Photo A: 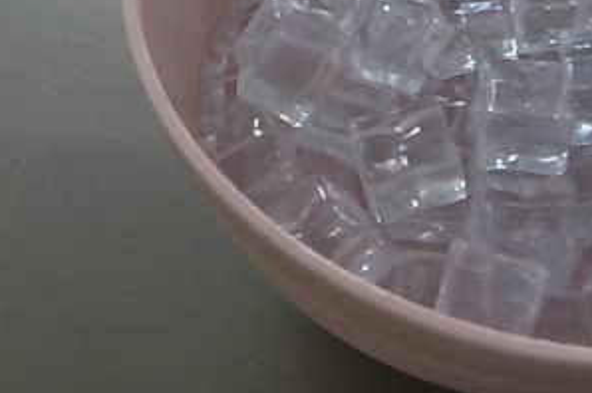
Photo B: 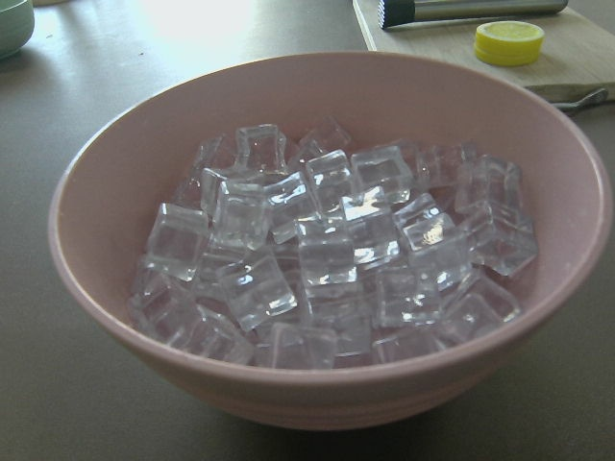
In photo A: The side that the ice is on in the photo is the right.
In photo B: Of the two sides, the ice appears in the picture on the left.
